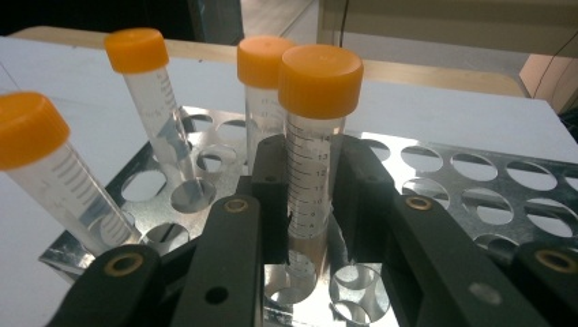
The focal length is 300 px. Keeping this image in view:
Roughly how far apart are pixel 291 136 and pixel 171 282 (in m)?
0.04

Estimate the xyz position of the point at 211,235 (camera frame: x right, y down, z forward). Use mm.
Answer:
(-16, 15, 61)

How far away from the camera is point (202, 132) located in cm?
15.3

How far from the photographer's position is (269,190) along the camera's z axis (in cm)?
7.3

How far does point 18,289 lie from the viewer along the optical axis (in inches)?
6.63

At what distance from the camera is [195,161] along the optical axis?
0.14 meters

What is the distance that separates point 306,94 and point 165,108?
0.08 metres

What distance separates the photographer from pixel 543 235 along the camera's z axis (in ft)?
0.32

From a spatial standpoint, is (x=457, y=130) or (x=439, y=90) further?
(x=439, y=90)

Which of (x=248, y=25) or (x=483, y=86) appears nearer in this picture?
(x=483, y=86)

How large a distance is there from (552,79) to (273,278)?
5.703ft

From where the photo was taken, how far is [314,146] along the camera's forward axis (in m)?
0.07

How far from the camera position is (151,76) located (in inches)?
4.48

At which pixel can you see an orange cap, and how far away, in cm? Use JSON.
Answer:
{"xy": [321, 86], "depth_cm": 6.0}

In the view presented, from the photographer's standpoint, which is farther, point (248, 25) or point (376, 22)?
point (248, 25)

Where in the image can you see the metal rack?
(477, 169)

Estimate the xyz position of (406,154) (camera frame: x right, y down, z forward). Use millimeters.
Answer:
(58, -4, 146)

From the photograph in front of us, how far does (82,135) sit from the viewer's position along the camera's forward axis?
27.2 centimetres

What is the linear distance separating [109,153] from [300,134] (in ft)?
0.79
